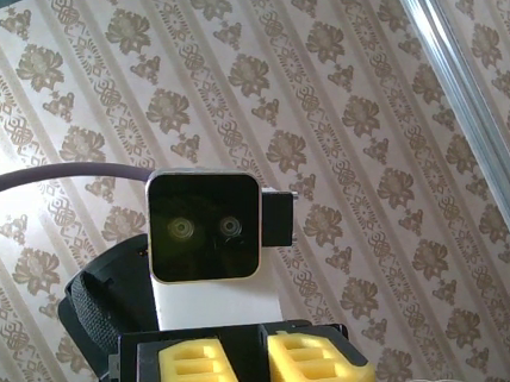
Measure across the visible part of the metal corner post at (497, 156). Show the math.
Physical size ≈ 5.4 cm
Edge pixels: (479, 165), (509, 151)
Size in pixels = √((509 − 479)² + (165 − 151)²) = 33 px
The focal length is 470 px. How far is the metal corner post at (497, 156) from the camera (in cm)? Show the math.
Distance = focal length × physical size ÷ size in pixels = 470 × 5.4 ÷ 33 = 76.9 cm
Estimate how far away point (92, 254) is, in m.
0.71
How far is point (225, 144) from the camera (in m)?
0.75
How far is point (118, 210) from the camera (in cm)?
71.6
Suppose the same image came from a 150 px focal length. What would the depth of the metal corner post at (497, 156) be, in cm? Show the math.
Distance = focal length × physical size ÷ size in pixels = 150 × 5.4 ÷ 33 = 24.5 cm
